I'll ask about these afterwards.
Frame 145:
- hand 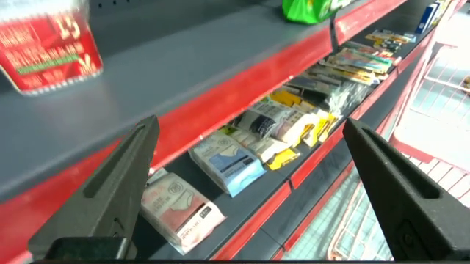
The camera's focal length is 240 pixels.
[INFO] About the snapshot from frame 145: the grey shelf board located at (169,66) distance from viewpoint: 28.0 cm.
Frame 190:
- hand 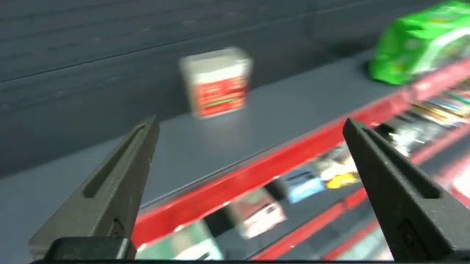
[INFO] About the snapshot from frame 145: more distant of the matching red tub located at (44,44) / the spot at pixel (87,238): The matching red tub located at (44,44).
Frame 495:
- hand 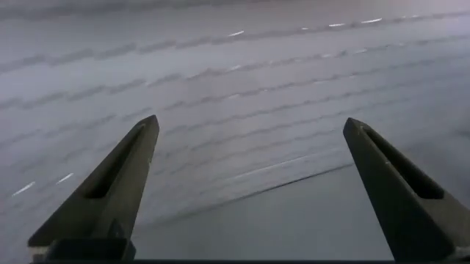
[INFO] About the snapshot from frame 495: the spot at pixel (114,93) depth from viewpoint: 19.8 cm.
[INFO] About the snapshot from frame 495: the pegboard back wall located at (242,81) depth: 23.3 cm.
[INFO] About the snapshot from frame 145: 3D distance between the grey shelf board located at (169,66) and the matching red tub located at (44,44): 11.5 cm.
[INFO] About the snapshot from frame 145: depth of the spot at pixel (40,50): 22.1 cm.
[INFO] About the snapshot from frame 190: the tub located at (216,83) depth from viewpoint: 35.6 cm.
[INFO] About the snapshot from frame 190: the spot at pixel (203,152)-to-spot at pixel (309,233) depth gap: 36.8 cm.
